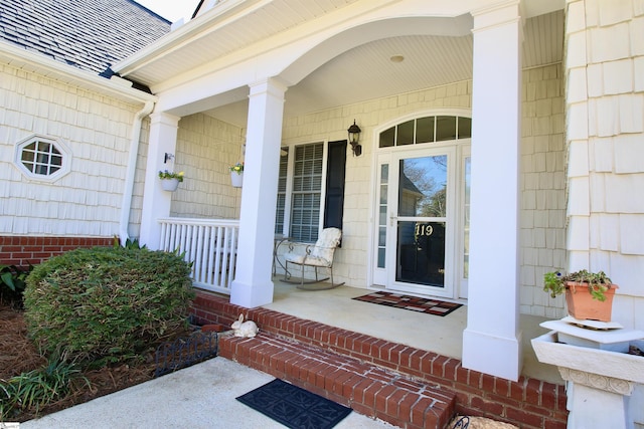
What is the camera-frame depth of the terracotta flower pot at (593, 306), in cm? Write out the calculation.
Opposite edges: (565, 293), (615, 293)
Real size across the line of sight ~ 22.0 cm
Size in the image = 615 - 565 = 50 px
Focal length ~ 320 px
Distance from the camera = focal length * real size / size in the image = 320 * 22.0 / 50 = 140.8 cm
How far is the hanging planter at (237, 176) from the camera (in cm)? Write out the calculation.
Opposite edges: (237, 162), (235, 187)
Real size across the line of sight ~ 32.9 cm
Size in the image = sqrt((237 - 235)**2 + (187 - 162)**2) = 25 px
Distance from the camera = focal length * real size / size in the image = 320 * 32.9 / 25 = 421.1 cm
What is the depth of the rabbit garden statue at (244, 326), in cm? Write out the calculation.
Opposite edges: (230, 327), (258, 327)
Real size across the line of sight ~ 24.7 cm
Size in the image = 258 - 230 = 28 px
Distance from the camera = focal length * real size / size in the image = 320 * 24.7 / 28 = 282.3 cm
